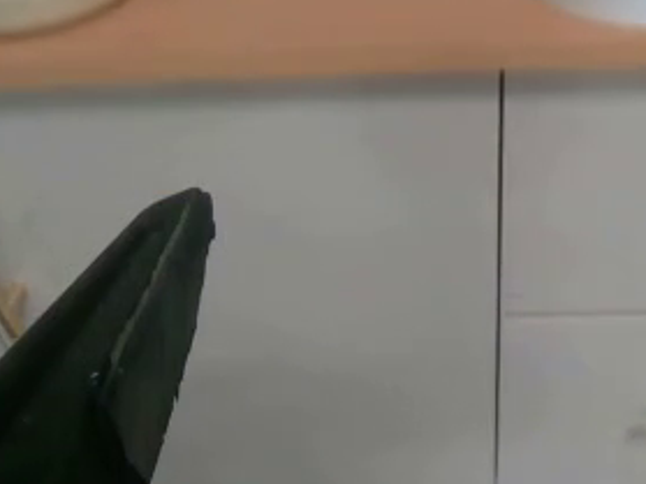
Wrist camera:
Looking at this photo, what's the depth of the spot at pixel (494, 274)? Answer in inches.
The depth is 20.5 in.

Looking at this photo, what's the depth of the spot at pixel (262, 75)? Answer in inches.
The depth is 15.9 in.

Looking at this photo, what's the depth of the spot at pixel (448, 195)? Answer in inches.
The depth is 18.6 in.

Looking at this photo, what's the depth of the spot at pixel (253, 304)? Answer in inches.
The depth is 22.4 in.

